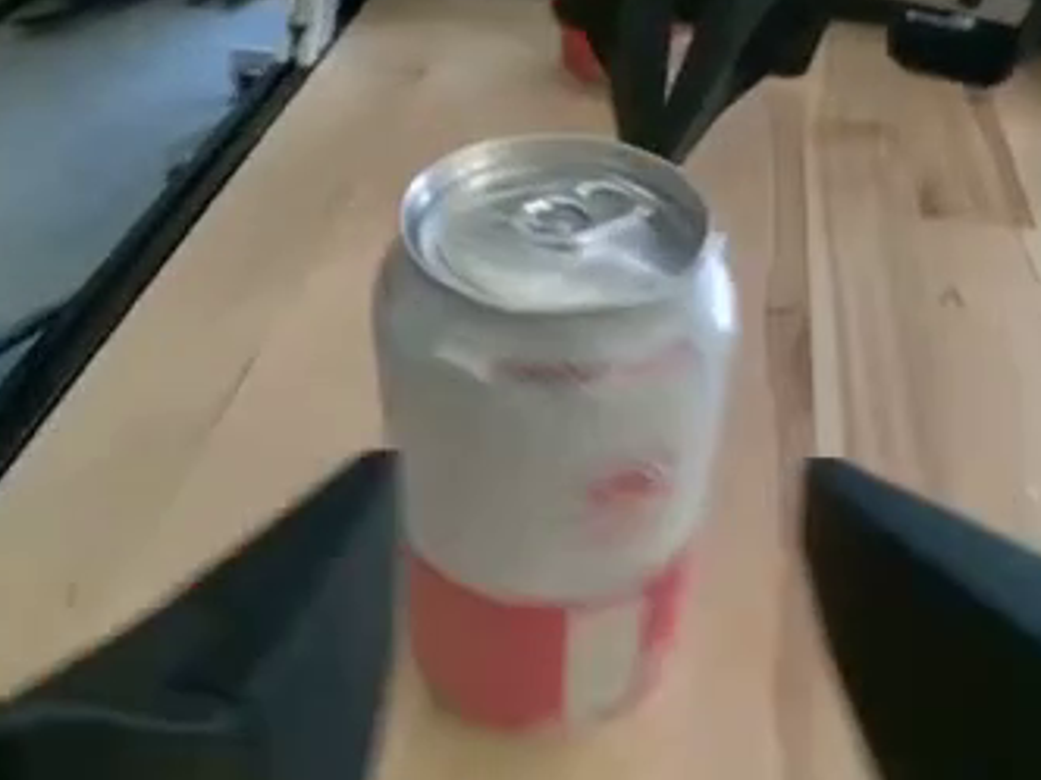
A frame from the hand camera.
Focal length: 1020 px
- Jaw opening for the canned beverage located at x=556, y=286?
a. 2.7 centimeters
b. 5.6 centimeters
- b. 5.6 centimeters
